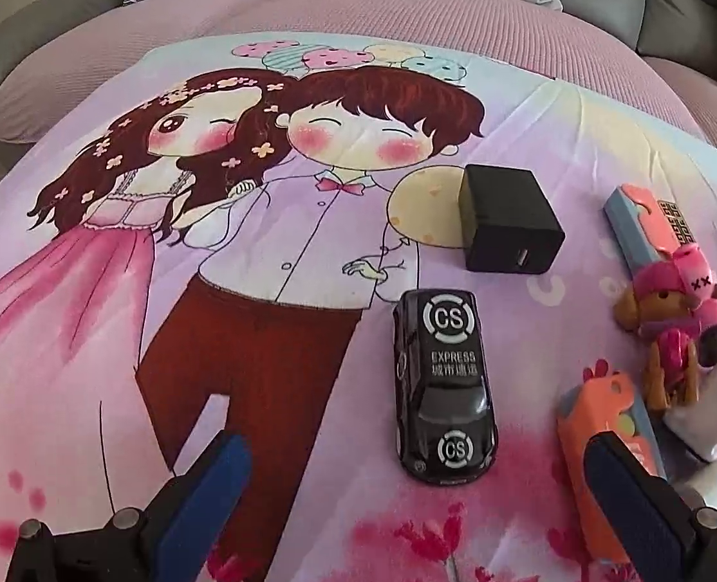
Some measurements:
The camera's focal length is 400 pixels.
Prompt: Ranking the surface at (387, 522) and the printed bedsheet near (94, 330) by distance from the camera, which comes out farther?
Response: The printed bedsheet near (94, 330).

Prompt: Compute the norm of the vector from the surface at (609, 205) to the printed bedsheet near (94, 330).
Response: 11.0 inches.

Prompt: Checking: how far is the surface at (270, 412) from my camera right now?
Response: 5.3 inches.

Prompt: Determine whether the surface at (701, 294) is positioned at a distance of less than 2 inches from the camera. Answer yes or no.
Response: No.

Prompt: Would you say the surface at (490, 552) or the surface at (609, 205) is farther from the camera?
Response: The surface at (609, 205).

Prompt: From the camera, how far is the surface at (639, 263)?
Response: 6.7 inches.

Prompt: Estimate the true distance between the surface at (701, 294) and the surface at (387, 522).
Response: 6.1 inches.

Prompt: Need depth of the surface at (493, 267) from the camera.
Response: 6.8 inches.

